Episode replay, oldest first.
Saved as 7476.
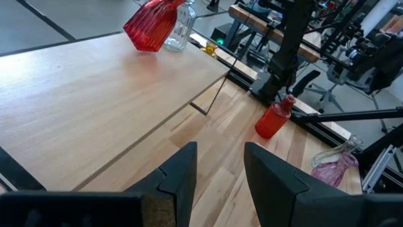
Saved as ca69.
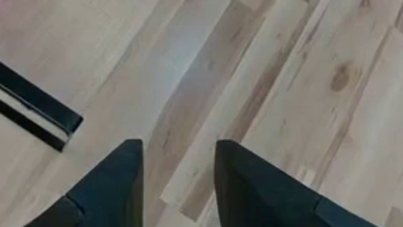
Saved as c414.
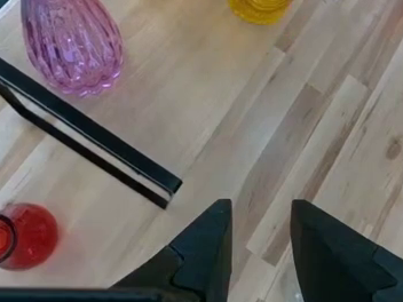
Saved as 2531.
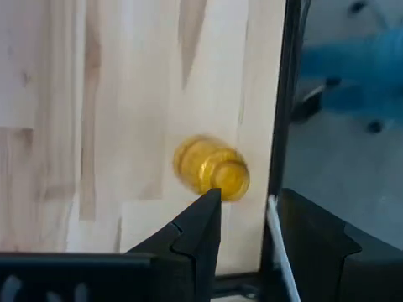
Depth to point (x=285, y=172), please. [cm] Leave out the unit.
37

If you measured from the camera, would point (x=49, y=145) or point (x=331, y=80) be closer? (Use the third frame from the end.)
point (x=49, y=145)

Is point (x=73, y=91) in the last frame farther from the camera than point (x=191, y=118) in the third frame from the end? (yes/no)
no

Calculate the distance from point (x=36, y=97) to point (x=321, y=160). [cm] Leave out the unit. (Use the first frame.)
63

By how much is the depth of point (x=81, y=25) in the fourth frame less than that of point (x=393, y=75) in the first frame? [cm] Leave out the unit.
220

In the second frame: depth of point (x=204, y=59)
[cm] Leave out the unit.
49

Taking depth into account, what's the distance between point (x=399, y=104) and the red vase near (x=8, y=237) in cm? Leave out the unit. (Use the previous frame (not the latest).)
50

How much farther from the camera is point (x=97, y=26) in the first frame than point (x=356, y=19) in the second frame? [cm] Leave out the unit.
167

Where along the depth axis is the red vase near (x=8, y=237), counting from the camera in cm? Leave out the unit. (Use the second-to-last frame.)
33

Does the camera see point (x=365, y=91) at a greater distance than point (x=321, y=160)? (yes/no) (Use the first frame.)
yes

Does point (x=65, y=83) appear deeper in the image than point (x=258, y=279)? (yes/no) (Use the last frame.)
no

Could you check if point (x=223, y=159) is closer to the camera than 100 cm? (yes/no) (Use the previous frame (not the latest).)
yes

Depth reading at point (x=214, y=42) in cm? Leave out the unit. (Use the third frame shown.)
33

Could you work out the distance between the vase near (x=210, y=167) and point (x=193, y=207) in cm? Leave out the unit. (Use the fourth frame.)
16

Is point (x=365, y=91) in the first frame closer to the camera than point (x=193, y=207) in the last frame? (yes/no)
no

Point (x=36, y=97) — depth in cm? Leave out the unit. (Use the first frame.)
24

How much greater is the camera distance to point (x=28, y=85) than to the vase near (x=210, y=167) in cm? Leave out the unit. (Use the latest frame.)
4

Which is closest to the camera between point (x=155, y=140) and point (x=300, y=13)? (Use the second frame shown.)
point (x=155, y=140)

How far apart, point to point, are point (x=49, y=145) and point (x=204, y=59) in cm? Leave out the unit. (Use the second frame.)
18

